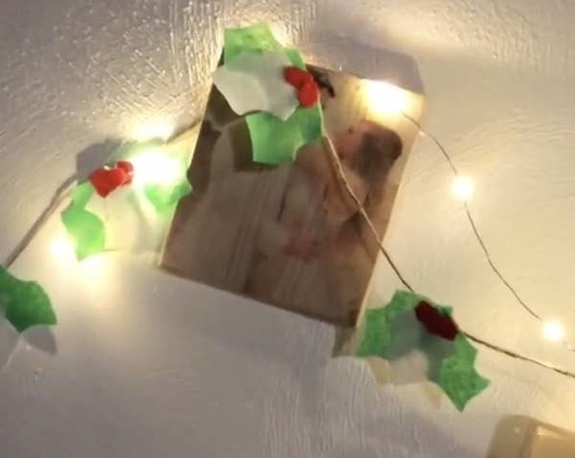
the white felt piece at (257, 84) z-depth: 1.12 meters
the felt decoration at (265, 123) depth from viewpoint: 1.12 meters
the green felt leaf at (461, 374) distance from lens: 1.14 meters
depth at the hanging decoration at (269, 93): 1.12 meters
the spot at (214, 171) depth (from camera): 1.13 meters
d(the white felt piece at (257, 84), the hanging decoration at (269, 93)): 0.01 meters
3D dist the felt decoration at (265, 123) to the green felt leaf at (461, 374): 0.22 meters
